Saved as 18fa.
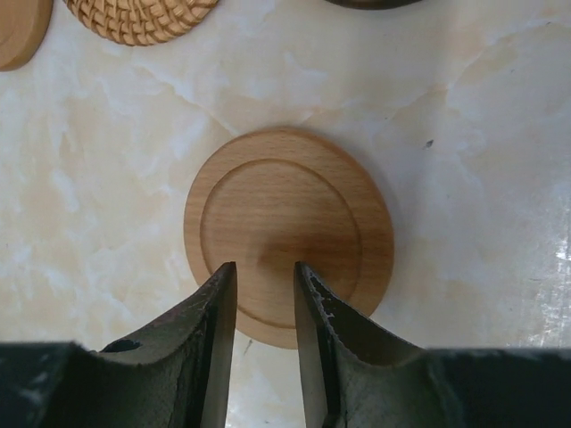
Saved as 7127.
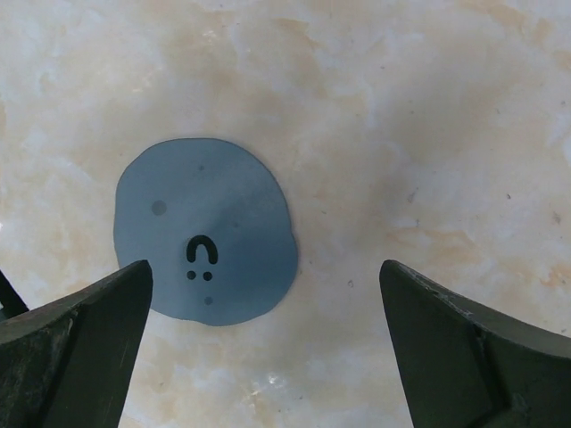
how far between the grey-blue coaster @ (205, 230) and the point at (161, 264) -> Roughly 26 mm in a straight line.
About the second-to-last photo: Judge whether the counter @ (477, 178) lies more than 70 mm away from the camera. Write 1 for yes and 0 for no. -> 1
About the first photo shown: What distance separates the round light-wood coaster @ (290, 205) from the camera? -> Looks like 150 mm.
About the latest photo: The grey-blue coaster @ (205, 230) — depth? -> I'd say 173 mm.
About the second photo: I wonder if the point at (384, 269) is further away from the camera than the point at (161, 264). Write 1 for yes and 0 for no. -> 0
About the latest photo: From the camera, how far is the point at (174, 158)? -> Maybe 172 mm.
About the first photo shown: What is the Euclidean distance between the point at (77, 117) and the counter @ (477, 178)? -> approx 184 mm
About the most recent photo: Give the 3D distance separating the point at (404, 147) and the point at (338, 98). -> Looks like 35 mm.
